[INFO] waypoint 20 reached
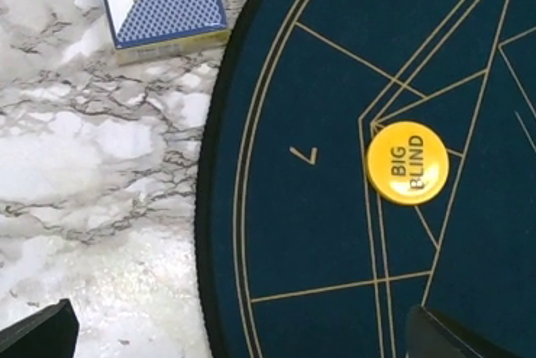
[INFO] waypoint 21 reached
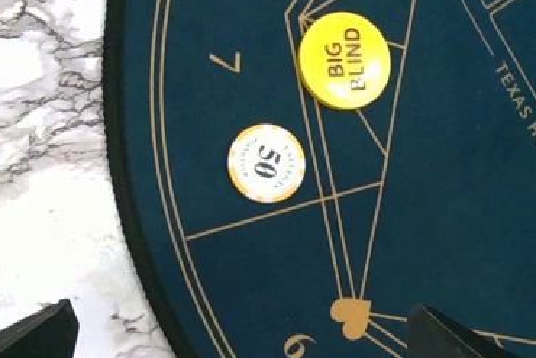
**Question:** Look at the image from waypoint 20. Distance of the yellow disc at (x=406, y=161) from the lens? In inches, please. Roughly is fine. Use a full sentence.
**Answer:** The z-distance from the camera to the yellow disc at (x=406, y=161) is 13 inches.

